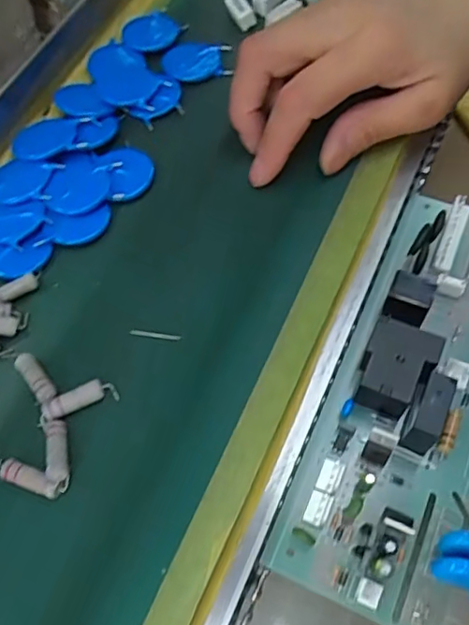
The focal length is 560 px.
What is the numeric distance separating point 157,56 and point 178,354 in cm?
19.2

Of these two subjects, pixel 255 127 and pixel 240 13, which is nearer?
pixel 255 127

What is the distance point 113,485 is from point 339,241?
13.8 cm

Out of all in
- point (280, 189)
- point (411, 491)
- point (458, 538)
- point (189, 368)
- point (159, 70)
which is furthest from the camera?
point (159, 70)

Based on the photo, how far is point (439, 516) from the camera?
0.671ft

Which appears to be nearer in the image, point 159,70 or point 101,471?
point 101,471

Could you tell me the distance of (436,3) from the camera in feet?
0.875

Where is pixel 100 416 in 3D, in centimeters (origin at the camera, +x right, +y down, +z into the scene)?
(-5.3, 4.2, 22.1)

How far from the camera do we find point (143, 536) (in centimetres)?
20.7

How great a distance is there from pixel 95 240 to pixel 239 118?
9.0 centimetres

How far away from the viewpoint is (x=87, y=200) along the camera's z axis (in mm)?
271

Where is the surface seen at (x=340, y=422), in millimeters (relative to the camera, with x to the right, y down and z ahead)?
(42, 44, 222)

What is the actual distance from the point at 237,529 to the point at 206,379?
0.063 m

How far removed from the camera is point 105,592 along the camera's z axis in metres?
0.197

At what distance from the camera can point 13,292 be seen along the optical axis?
24.8cm

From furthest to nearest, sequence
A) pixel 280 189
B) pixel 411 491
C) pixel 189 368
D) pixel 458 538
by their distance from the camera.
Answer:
1. pixel 280 189
2. pixel 189 368
3. pixel 411 491
4. pixel 458 538

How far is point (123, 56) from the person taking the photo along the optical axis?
1.059 feet

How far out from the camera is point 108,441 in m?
0.218

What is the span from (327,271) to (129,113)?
0.481 feet

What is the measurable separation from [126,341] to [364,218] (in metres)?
0.121

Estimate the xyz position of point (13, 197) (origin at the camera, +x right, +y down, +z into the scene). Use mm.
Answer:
(-108, -56, 273)

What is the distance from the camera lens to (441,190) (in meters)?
0.429

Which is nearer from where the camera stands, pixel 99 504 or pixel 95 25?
pixel 99 504
